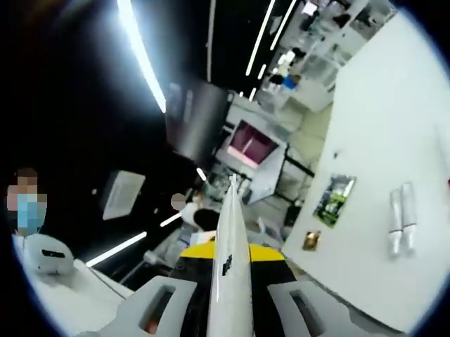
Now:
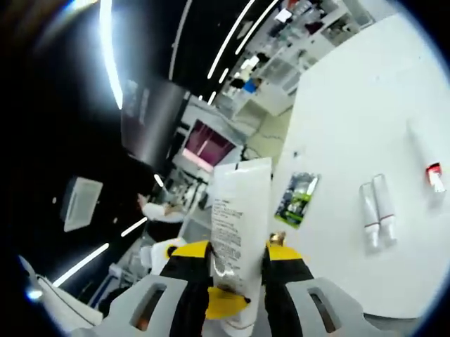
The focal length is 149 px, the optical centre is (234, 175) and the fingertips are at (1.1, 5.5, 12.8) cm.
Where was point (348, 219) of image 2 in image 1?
[376, 223]
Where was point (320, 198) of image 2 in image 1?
[355, 200]
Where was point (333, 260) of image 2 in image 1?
[358, 262]
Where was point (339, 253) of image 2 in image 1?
[365, 255]
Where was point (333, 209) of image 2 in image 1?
[365, 212]
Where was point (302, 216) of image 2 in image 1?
[337, 217]
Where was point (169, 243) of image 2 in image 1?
[210, 235]
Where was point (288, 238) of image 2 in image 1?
[323, 237]
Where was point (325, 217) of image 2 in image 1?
[357, 220]
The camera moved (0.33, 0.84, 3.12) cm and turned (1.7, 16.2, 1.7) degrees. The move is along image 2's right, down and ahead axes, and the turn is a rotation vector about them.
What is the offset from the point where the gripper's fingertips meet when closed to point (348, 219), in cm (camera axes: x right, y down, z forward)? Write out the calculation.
In image 1: (376, 223)
Lens distortion: too large to triangulate
Depth by eye ≈ 21.4 cm
Right of the camera ≈ 21.7 cm
Down from the camera ≈ 8.5 cm
Offset = (right, down, depth) - fingertips = (21.7, 8.5, 21.4) - (1.1, 5.5, 12.8) = (20.6, 3.0, 8.6) cm
Between the fingers? no
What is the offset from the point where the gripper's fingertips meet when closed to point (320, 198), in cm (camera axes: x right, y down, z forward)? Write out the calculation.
In image 1: (355, 200)
Lens distortion: too large to triangulate
Depth by eye ≈ 30.7 cm
Right of the camera ≈ 20.4 cm
Down from the camera ≈ 5.5 cm
Offset = (right, down, depth) - fingertips = (20.4, 5.5, 30.7) - (1.1, 5.5, 12.8) = (19.3, 0.0, 17.9) cm
Between the fingers? no
